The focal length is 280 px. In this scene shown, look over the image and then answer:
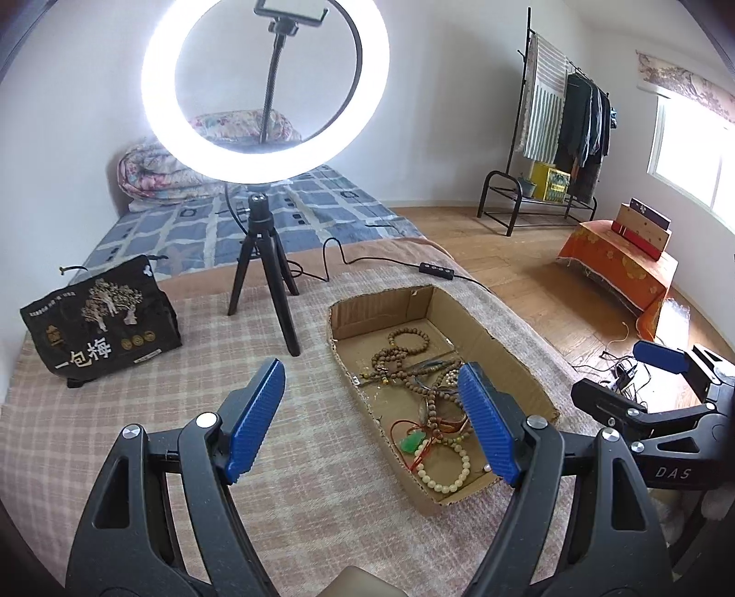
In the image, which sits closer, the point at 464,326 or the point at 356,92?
the point at 356,92

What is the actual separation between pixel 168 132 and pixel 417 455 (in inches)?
15.26

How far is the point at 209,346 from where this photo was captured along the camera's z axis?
344mm

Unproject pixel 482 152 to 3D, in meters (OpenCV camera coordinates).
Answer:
(0.873, -1.052, 1.865)

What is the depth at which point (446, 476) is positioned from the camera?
0.23 meters

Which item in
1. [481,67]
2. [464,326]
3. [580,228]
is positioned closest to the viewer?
[464,326]

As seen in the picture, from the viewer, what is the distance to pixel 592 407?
11.0cm

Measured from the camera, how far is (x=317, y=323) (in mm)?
409

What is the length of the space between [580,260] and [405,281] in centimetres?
139.9

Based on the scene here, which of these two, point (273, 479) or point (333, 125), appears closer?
point (273, 479)

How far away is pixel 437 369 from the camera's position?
34.4cm

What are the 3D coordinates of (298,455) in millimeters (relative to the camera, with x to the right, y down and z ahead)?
(-70, 166, 242)

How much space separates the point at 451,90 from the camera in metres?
1.50

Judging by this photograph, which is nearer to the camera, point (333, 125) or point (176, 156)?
point (176, 156)

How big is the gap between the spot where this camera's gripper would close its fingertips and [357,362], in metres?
0.22

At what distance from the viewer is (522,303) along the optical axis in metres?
1.08

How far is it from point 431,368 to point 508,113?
229.3 centimetres

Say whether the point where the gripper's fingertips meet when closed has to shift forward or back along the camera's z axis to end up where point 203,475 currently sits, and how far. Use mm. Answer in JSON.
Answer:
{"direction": "back", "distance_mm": 79}

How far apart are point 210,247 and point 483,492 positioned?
0.70 metres

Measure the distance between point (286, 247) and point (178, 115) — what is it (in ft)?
1.47

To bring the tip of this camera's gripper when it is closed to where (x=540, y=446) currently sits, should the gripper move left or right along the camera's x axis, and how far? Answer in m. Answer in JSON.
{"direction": "right", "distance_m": 0.051}

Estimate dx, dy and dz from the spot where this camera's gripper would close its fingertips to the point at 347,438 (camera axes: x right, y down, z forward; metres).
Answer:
(-0.022, 0.119, 0.133)

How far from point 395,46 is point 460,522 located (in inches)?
77.14

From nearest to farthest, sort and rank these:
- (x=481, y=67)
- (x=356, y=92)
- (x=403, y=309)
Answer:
1. (x=356, y=92)
2. (x=403, y=309)
3. (x=481, y=67)

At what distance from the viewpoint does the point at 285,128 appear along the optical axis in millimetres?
906

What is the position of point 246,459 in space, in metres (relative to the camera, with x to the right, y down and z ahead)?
(-0.038, 0.053, 0.070)

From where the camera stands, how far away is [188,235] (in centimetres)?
63.5
